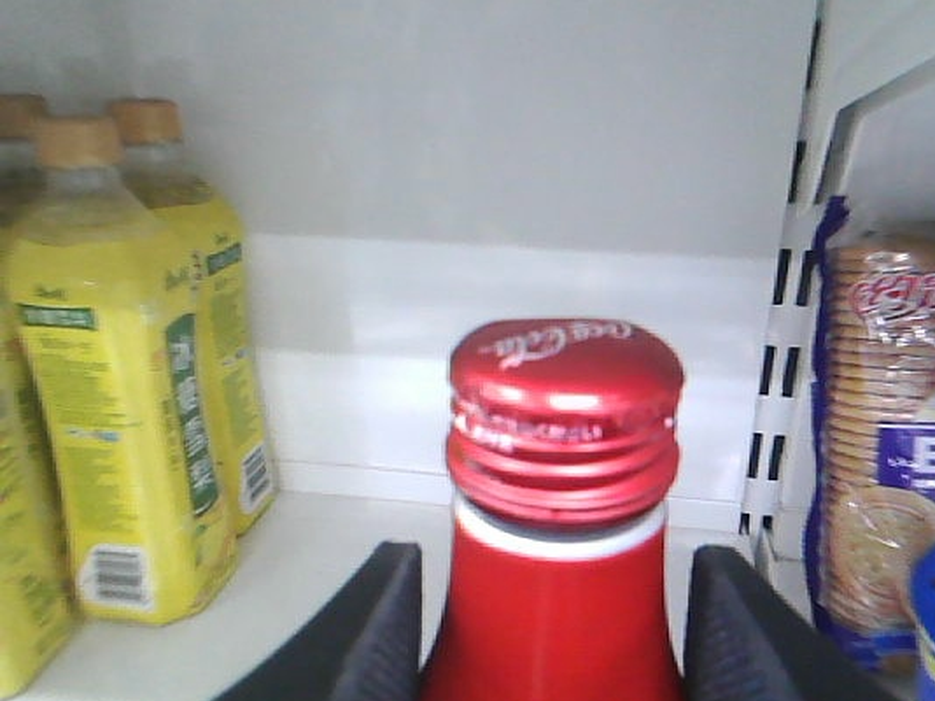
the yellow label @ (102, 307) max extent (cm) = 16.5
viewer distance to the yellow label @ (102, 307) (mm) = 329
